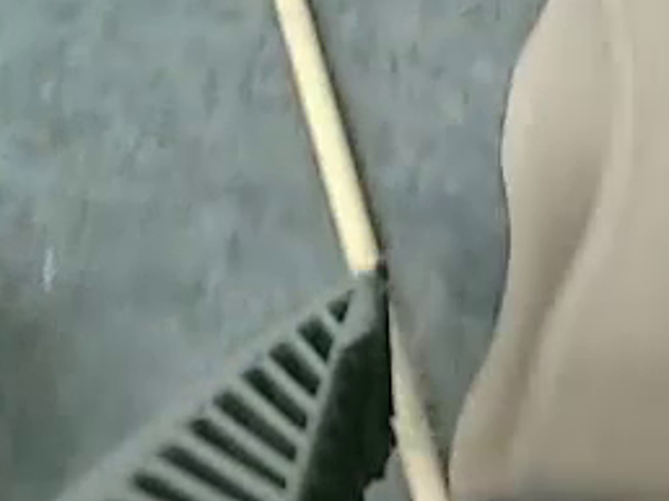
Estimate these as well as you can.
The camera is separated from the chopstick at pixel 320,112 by 21.7 centimeters.
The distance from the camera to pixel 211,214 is 21.3 centimeters.
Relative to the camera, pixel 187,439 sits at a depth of 10.6 centimeters.
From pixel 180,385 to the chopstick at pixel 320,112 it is 5.4 centimeters.
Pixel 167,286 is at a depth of 21.0 centimeters.
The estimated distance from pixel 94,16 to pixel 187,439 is 13.5 centimeters.
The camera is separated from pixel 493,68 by 22.2 centimeters.
